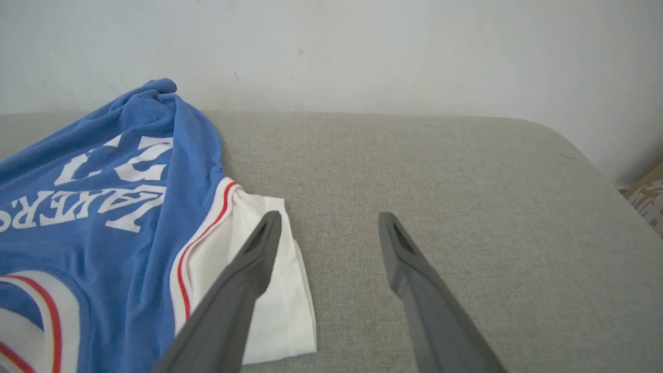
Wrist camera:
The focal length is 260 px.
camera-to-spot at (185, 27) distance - 16.4 inches
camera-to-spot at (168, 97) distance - 13.0 inches
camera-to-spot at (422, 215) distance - 10.3 inches
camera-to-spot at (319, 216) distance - 9.9 inches
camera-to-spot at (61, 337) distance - 6.5 inches
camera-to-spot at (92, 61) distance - 18.0 inches
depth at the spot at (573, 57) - 17.1 inches
